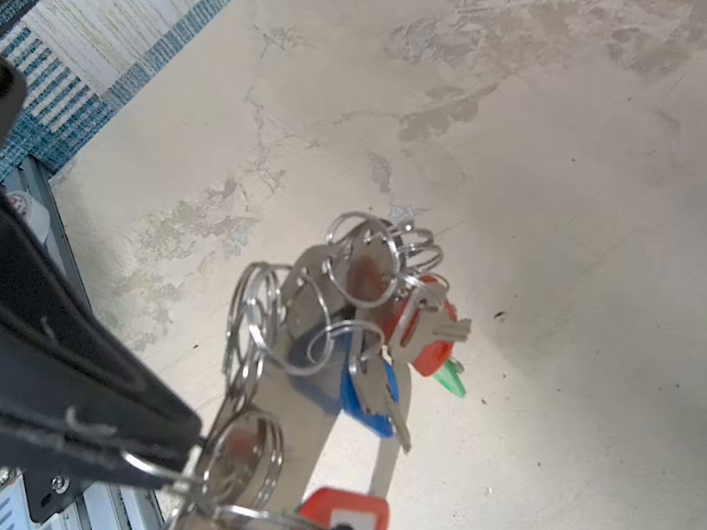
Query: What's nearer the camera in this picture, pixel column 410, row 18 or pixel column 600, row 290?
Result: pixel column 600, row 290
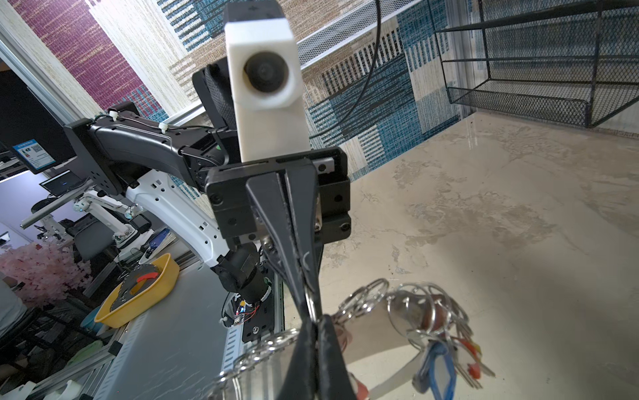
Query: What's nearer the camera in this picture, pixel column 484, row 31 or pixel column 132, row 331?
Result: pixel column 484, row 31
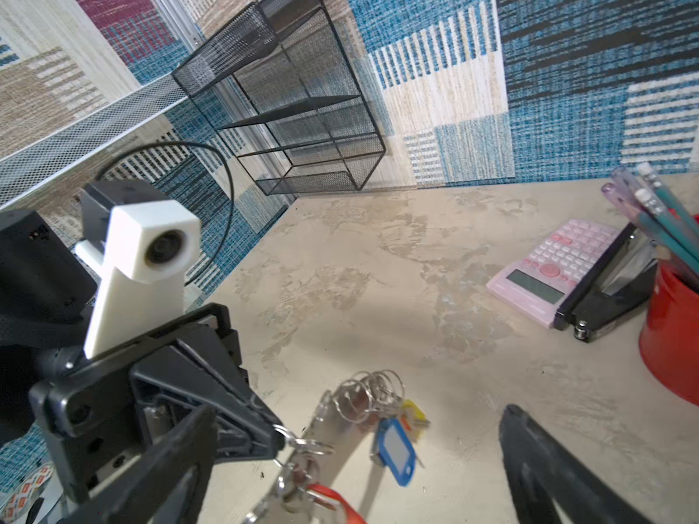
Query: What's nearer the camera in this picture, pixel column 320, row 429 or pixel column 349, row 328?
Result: pixel column 320, row 429
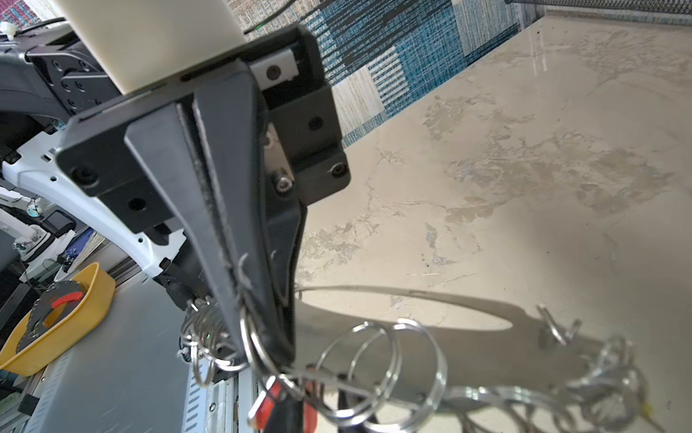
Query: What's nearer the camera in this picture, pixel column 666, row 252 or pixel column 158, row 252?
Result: pixel column 666, row 252
